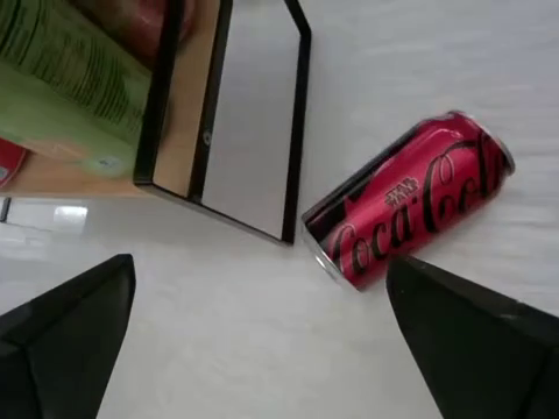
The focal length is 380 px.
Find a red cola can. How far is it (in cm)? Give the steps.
Position in the image: (438, 174)
Endpoints: (378, 156), (434, 235)
Size in pixels = √((434 - 378)² + (235 - 156)²) = 97 px
Actual size ≈ 5.9 cm
Distance = focal length × actual size / size in pixels = 380 × 5.9 / 97 = 23.1 cm
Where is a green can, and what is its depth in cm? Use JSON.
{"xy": [9, 64], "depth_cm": 13.7}
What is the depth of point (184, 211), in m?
0.376
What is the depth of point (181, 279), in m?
0.359
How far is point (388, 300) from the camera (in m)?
0.272
